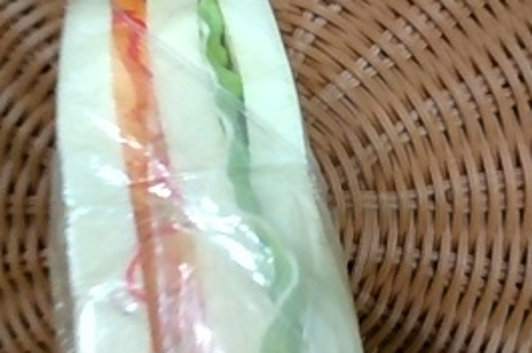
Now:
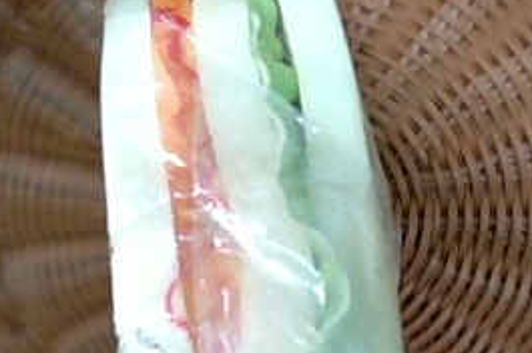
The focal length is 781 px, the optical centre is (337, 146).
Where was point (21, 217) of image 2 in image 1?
out of view
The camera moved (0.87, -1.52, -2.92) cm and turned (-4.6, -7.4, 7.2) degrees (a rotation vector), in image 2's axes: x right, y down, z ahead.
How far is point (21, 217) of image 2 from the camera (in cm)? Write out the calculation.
Match in image 1: out of view, so can't triangulate
Depth by eye ≈ 25.8 cm
